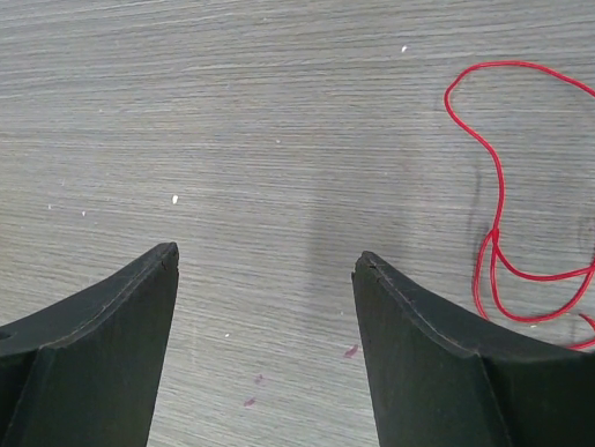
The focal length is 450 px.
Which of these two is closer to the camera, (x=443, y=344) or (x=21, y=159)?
(x=443, y=344)

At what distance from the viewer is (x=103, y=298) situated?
96 mm

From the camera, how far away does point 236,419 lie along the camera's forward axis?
28.4cm

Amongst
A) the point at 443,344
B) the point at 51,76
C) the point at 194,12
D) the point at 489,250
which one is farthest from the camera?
the point at 51,76

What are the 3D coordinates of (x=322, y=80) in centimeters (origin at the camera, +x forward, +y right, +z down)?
(27.4, 1.5, -8.7)

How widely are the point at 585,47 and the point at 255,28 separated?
0.609 feet

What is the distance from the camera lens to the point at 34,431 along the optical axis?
2.46 inches

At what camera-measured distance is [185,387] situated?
29.5 centimetres

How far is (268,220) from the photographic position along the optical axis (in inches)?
11.08

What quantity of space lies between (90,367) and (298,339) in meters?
0.202

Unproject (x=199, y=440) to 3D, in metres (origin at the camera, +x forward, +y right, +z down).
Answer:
(0.291, -0.063, 0.139)

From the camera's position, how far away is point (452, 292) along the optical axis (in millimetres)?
248

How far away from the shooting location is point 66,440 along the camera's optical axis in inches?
2.83

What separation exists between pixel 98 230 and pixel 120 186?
1.44 inches

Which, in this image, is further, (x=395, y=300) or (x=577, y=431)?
(x=395, y=300)

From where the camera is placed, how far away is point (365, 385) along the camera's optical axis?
260 millimetres

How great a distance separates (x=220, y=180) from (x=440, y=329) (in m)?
0.226

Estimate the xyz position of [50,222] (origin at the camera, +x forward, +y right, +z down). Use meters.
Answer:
(0.337, -0.190, -0.001)

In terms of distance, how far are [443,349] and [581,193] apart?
198 millimetres

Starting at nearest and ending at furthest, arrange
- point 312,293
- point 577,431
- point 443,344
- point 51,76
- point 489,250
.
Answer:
point 577,431, point 443,344, point 489,250, point 312,293, point 51,76

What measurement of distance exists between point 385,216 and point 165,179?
0.150 m

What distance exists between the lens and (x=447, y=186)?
0.820 ft
